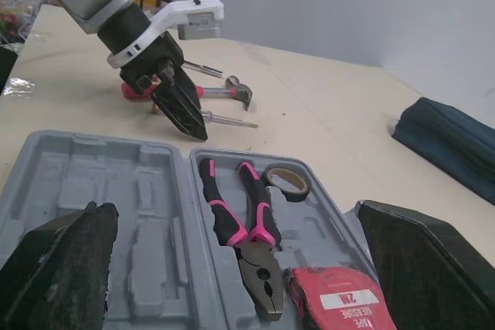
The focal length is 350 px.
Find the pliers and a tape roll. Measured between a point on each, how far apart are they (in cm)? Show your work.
Pliers: pixel (253, 243), depth ≈ 23.5 cm
Tape roll: pixel (284, 179), depth ≈ 32.3 cm
Gap across the image ≈ 5.7 cm
Depth gap = 32.3 − 23.5 = 8.8 cm
Total distance = √(gap across the image² + depth gap²) = √(5.7² + 8.8²) = 10.5 cm
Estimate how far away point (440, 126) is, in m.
0.472
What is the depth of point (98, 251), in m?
0.084
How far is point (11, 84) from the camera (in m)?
0.365
